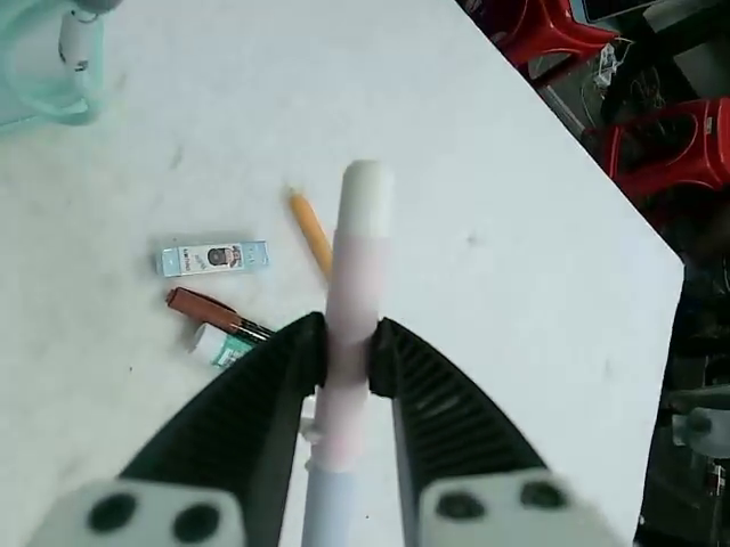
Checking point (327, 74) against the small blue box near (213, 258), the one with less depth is the small blue box near (213, 258).
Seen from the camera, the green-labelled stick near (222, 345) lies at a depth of 11.5 in.
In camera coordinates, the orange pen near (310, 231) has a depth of 13.0 in.
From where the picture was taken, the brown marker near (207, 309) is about 11.2 in away.
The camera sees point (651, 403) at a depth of 20.5 in.
